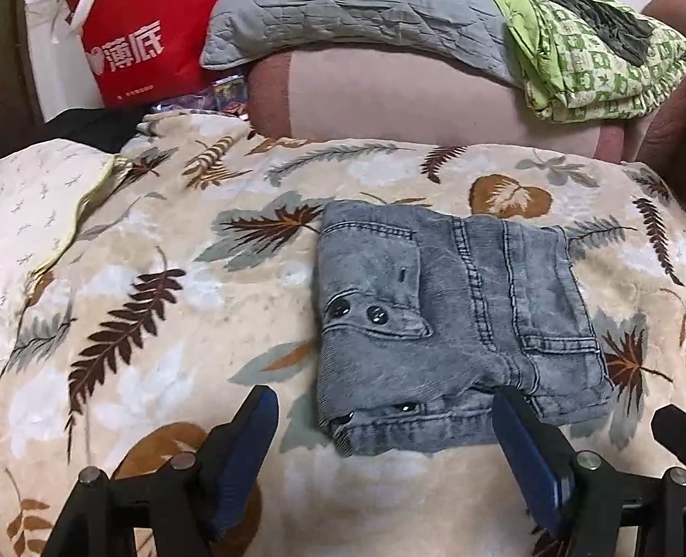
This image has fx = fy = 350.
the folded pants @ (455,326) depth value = 22.6 cm
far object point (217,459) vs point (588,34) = point (588,34)
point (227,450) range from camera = 8.0 cm
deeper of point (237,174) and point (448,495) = point (237,174)
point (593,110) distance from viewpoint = 47.9 cm
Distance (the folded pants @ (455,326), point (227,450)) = 18.1 cm
